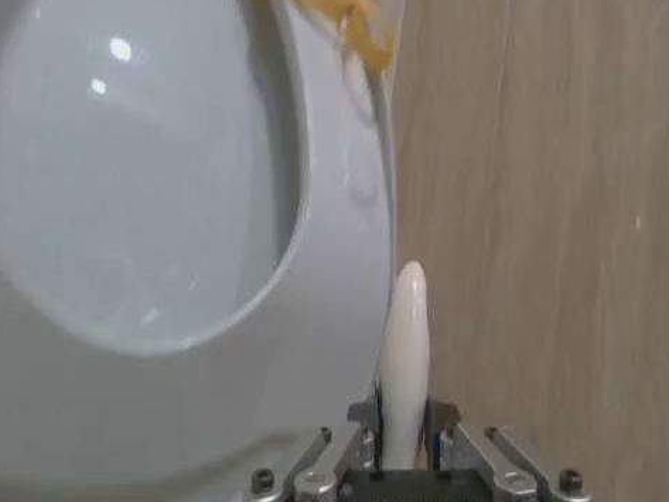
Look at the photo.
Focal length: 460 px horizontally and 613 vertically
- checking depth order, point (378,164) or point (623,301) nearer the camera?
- Point (378,164).
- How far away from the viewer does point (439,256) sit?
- 0.722 m.
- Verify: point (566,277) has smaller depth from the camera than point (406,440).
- No.
